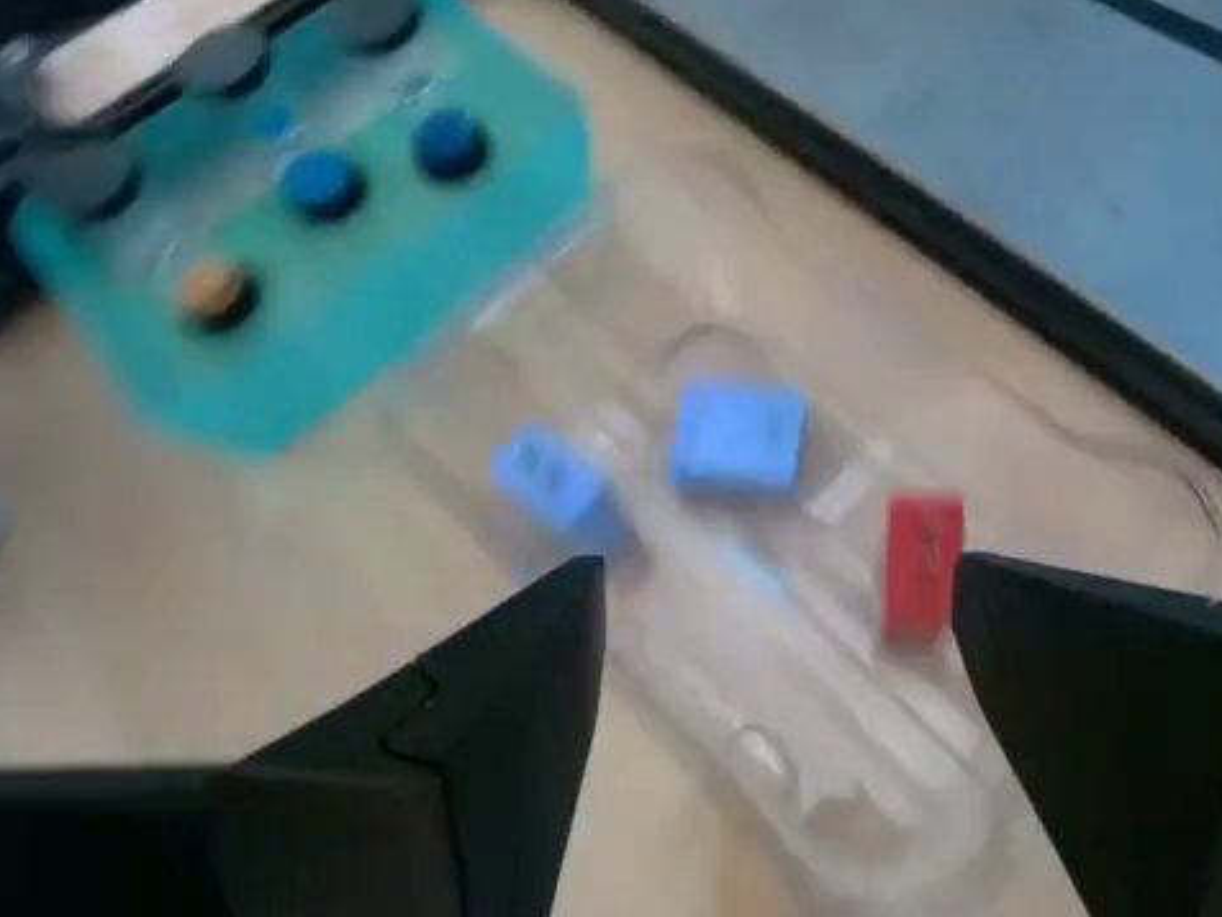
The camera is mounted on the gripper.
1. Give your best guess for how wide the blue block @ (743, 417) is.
2.2 in.
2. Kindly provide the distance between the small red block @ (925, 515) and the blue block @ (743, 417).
3.7 in.
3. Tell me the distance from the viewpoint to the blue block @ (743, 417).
14.3 in.
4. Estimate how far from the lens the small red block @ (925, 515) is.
12.1 in.
